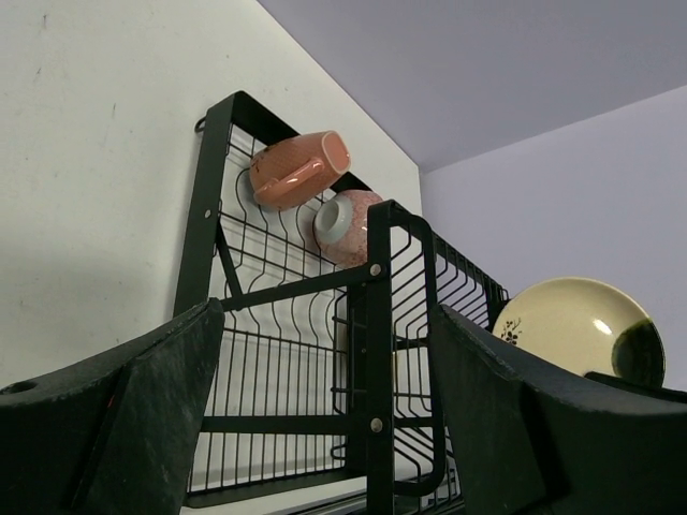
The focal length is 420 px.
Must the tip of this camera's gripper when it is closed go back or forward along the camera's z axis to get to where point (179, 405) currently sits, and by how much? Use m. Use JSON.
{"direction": "back", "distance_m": 0.039}

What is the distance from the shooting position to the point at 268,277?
20.40 inches

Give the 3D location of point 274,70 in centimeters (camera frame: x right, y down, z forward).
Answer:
(-10.4, -29.1, 64.1)

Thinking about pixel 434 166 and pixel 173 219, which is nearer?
pixel 173 219

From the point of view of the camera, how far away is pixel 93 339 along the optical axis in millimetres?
349

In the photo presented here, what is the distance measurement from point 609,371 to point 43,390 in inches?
17.95

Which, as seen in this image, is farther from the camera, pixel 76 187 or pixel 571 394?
pixel 76 187

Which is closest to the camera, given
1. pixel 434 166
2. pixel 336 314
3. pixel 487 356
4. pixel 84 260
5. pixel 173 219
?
pixel 487 356

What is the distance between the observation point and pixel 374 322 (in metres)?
0.27

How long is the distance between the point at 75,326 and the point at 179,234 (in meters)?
0.14

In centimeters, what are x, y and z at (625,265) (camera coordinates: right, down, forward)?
(54.6, 1.0, 80.2)

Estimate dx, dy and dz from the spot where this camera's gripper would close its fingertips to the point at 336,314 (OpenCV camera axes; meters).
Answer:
(-0.002, 0.061, 0.459)

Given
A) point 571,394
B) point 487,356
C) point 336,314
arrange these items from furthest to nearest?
point 336,314
point 487,356
point 571,394

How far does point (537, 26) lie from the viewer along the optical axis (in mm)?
694

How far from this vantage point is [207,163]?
438mm

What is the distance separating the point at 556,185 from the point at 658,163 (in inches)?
7.17

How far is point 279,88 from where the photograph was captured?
0.64 metres

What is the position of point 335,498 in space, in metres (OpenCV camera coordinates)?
(-0.009, 0.316, 0.554)

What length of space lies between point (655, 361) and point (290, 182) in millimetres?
393

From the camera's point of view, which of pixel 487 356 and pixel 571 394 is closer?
pixel 571 394

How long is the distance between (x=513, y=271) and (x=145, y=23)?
80.4 cm

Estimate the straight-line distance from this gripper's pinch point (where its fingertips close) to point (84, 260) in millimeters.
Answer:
299

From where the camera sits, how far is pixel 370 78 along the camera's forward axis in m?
0.80

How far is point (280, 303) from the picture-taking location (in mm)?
526

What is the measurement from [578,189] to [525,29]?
358mm

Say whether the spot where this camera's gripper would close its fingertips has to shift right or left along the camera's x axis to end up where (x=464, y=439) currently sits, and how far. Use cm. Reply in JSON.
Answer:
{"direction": "right", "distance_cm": 3.8}

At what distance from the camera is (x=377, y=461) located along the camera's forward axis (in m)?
0.24
